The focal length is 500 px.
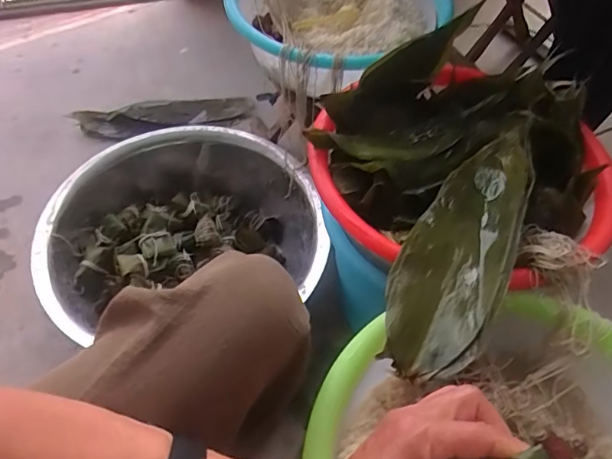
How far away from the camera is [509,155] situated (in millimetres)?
640

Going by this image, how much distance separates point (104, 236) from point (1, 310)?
0.23 meters

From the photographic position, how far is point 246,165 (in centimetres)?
96.7

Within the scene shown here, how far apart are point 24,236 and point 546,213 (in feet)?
3.05

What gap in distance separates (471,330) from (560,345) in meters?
0.12

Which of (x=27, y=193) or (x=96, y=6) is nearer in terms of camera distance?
(x=27, y=193)

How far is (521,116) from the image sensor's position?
2.151 feet

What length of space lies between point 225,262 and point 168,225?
607mm

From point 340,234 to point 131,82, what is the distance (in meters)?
0.88

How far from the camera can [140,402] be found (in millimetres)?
324

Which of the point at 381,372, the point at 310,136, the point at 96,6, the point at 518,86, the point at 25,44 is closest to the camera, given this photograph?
the point at 381,372

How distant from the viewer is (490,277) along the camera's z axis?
18.98 inches

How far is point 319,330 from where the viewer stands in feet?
2.50

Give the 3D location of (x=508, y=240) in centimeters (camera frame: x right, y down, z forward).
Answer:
(20.7, 1.1, 50.7)

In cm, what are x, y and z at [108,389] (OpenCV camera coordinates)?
(-12.9, 10.5, 32.3)

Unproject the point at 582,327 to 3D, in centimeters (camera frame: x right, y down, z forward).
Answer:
(27.6, 9.7, 49.5)

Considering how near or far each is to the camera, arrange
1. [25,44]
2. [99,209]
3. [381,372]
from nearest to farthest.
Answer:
1. [381,372]
2. [99,209]
3. [25,44]

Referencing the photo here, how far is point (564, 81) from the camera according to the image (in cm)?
66.1

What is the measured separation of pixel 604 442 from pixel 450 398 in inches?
12.50

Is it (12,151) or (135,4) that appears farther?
(135,4)

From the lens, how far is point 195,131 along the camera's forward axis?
3.177 ft

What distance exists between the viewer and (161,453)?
0.931 ft

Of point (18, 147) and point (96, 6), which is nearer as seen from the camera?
point (18, 147)
